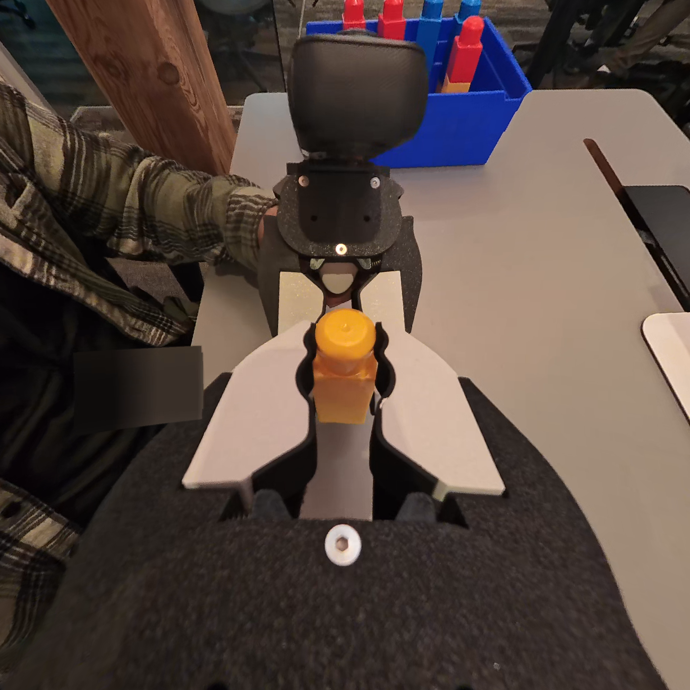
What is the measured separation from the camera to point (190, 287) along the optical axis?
558mm

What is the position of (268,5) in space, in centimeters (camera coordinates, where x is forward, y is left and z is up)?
(169.6, 45.0, 198.9)

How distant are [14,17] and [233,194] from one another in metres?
4.02

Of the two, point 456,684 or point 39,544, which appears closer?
point 456,684

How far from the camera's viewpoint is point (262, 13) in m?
1.73

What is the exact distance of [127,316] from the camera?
0.33 meters

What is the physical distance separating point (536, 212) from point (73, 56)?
336.0 cm

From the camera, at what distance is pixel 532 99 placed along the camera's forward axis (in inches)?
21.14

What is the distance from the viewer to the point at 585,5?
1.56m

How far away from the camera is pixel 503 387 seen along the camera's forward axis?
0.31 meters

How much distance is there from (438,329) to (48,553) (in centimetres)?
44.5

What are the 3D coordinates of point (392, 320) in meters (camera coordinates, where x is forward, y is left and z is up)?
(0.177, -0.029, 0.015)

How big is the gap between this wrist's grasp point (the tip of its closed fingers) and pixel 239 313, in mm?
238

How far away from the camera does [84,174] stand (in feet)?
0.96

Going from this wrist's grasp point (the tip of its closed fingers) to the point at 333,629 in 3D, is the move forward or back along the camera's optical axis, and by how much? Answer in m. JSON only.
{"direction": "back", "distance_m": 0.103}

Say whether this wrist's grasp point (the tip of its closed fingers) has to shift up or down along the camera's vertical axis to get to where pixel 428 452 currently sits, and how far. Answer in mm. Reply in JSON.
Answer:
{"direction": "down", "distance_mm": 35}

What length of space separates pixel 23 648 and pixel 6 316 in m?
0.28

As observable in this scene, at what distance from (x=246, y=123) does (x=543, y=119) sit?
1.714ft

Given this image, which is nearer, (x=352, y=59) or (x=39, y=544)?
(x=352, y=59)

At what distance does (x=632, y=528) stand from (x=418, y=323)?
0.860 ft

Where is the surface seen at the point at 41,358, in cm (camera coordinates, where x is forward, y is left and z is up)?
(25.5, 26.7, -1.2)

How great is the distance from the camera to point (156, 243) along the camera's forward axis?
1.152 feet

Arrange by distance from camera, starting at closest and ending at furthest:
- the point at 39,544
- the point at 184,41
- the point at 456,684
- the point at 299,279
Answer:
1. the point at 456,684
2. the point at 299,279
3. the point at 39,544
4. the point at 184,41

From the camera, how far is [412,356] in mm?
103

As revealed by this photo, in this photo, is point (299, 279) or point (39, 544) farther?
point (39, 544)

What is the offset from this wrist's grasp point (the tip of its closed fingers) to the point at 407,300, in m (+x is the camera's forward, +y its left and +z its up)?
(0.033, -0.038, 0.018)

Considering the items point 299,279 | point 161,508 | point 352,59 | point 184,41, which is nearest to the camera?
point 161,508
